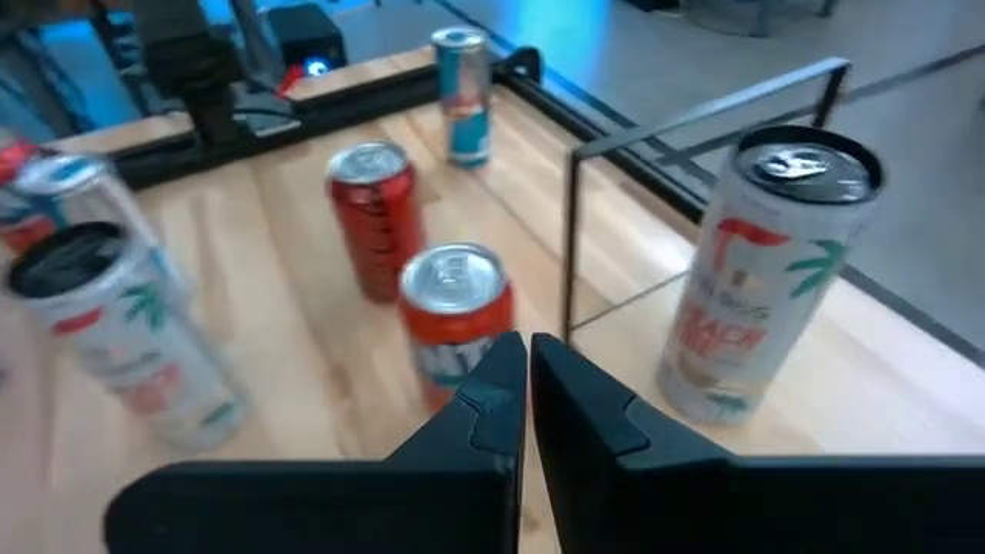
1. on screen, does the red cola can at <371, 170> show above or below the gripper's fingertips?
Above
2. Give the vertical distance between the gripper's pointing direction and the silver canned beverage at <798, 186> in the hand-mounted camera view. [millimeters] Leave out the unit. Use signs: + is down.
-21
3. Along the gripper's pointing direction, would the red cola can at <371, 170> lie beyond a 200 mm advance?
Yes
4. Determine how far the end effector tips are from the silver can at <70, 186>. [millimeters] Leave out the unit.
379
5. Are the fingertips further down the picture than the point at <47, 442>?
No
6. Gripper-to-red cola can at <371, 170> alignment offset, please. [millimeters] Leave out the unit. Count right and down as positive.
(-94, -1)
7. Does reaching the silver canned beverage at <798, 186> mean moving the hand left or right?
right
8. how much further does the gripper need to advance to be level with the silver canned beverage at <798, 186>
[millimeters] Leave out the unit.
87
